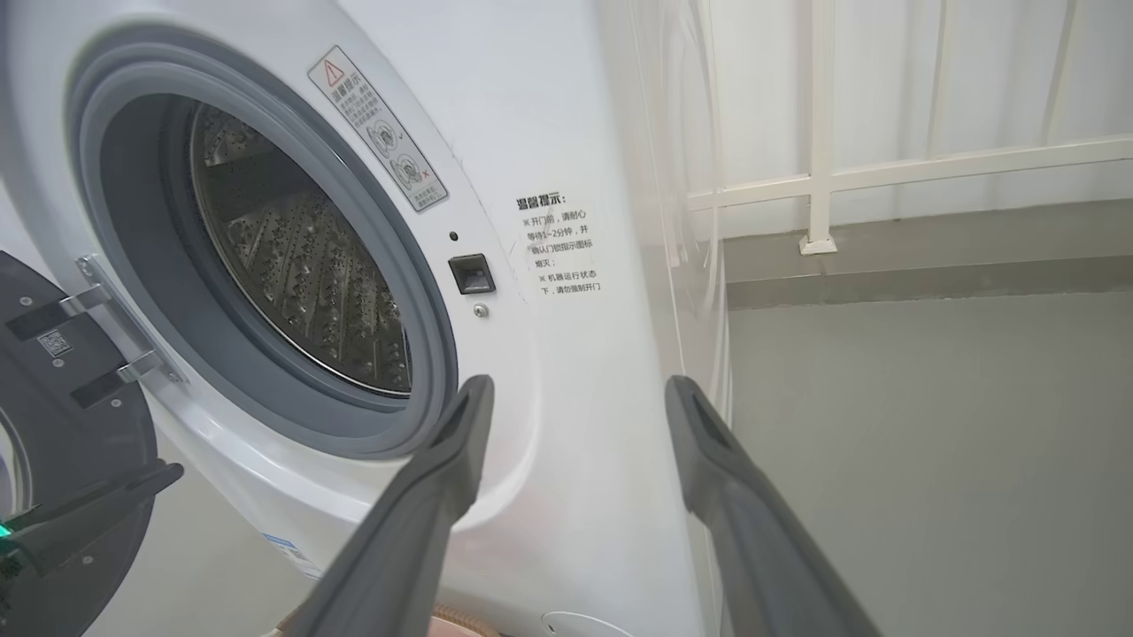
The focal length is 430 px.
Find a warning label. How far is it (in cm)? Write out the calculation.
Pixel: (336, 76)
Edge pixels: (322, 58), (437, 202)
Apparent span = √((437 - 322)² + (202 - 58)²) = 184 px
Real span ≈ 8.4 cm
Distance from the camera = focal length · real span / apparent span = 430 · 8.4 / 184 = 19.6 cm
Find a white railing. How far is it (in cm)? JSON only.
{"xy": [824, 182], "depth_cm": 85.2}
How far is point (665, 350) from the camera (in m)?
0.221
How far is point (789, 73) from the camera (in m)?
0.790
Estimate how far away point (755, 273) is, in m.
0.931
